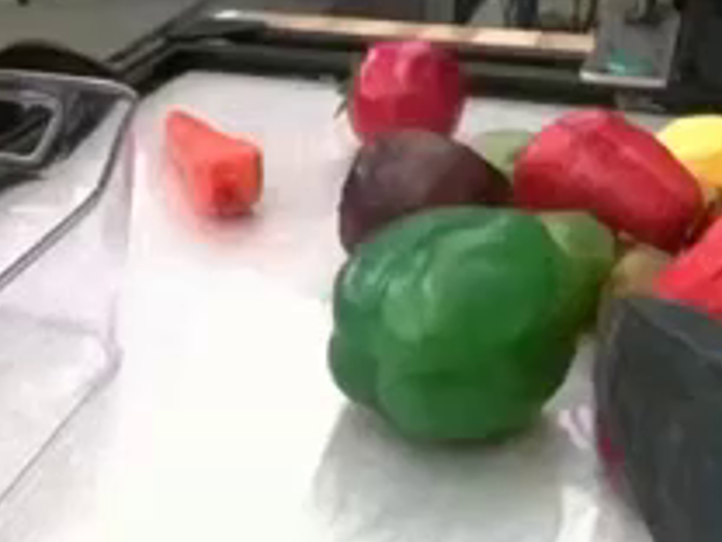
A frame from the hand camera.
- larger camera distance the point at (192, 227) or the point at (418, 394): the point at (192, 227)
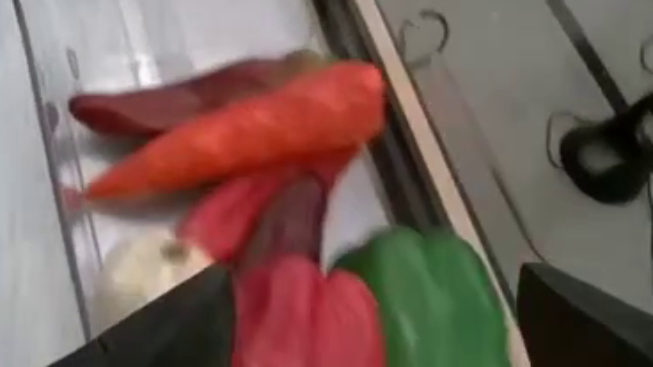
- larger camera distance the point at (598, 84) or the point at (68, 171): the point at (598, 84)
